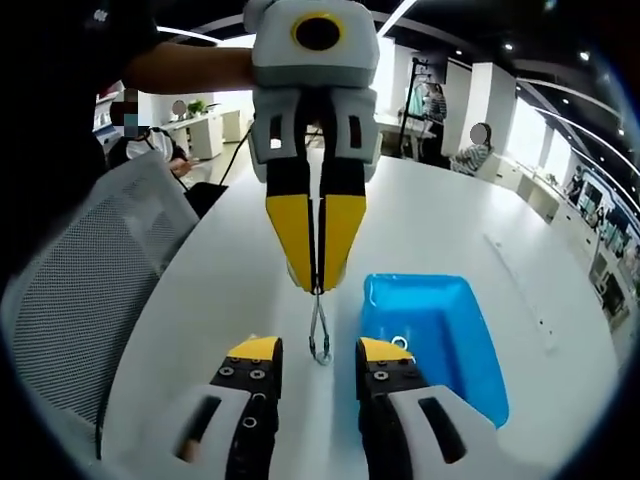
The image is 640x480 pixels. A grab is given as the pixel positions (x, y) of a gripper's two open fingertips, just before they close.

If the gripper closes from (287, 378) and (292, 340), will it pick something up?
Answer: No

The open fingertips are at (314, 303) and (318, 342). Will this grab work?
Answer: Yes

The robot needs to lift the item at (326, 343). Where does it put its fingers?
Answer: [[316, 295], [320, 351]]

